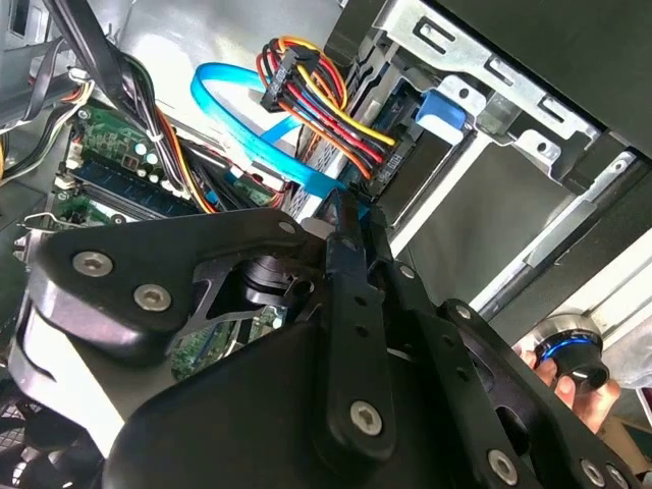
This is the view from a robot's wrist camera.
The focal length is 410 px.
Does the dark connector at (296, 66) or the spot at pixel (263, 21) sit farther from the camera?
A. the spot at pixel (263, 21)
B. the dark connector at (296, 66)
A. the spot at pixel (263, 21)
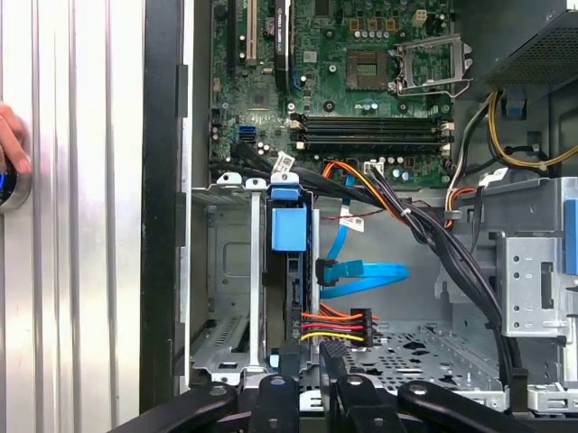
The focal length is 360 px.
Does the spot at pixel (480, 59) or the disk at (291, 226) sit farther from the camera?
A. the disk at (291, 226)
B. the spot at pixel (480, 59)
B. the spot at pixel (480, 59)
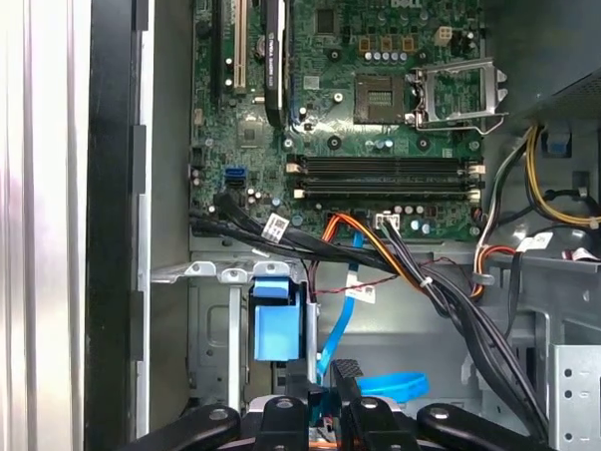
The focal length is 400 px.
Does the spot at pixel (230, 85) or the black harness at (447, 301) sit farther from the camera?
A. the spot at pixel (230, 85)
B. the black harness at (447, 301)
A. the spot at pixel (230, 85)
